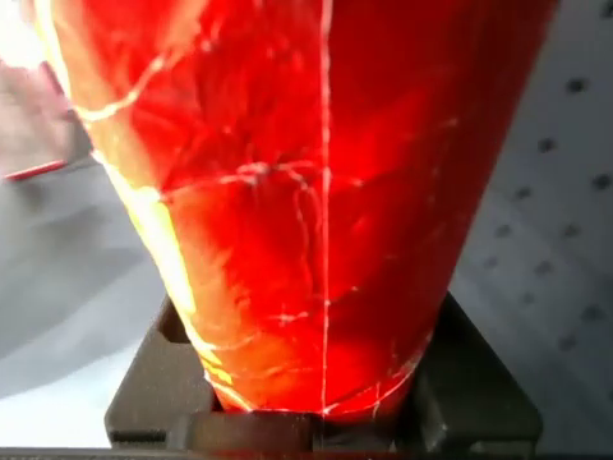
Checking: how far is the surface at (60,440) from my camera right now? Roughly is fine. -> around 19 cm
Is distance camera to the surface at (78,184) smaller than 20 cm? -> no
What's the range from the camera to the surface at (510,288)? Roughly is fine. -> around 20 cm
what is distance of the surface at (22,300) to the camera
Roughly is fine. -> around 25 cm
Find the depth of the surface at (92,221). Roughly is fine. -> around 29 cm
